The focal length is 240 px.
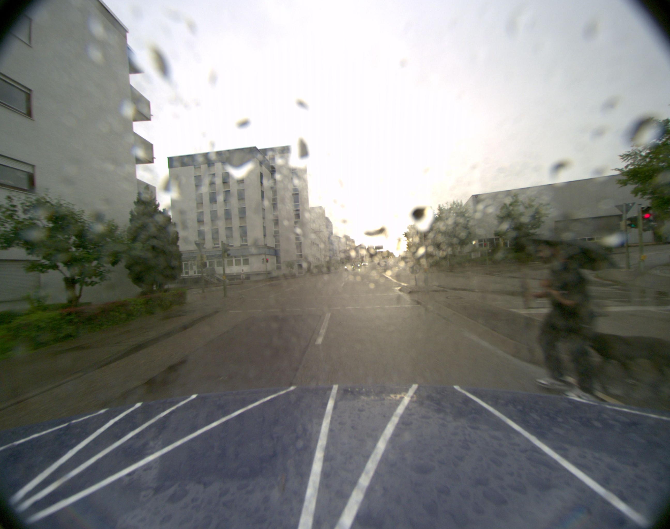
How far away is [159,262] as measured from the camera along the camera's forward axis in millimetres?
9828

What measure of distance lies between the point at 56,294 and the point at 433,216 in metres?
40.8

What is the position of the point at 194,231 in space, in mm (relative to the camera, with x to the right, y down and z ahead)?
(-22273, -5547, 36968)

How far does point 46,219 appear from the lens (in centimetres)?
717

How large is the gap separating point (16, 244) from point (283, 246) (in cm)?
3377

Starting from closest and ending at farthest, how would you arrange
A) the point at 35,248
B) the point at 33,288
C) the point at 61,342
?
the point at 61,342
the point at 35,248
the point at 33,288

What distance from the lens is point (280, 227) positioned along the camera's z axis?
1570 inches

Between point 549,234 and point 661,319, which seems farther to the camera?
point 549,234

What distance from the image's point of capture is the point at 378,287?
1572 cm

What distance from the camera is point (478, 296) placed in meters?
10.2

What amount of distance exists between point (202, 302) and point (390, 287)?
11.1 m

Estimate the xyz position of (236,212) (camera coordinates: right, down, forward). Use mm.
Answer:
(-14973, -8122, 35144)

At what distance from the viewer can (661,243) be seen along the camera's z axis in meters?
32.7

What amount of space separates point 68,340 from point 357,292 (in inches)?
432

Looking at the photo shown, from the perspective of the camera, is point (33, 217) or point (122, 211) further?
point (122, 211)

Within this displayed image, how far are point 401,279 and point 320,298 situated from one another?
11.2m

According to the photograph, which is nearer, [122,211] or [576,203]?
[122,211]

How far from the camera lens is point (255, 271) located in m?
35.1

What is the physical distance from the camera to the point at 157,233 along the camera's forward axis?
9909 millimetres

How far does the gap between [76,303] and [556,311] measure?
1205 cm

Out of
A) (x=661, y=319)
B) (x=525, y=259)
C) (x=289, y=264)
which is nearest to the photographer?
(x=525, y=259)

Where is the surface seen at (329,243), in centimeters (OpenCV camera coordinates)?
(-191, -654, 6446)

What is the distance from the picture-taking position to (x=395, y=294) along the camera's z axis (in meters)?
12.2
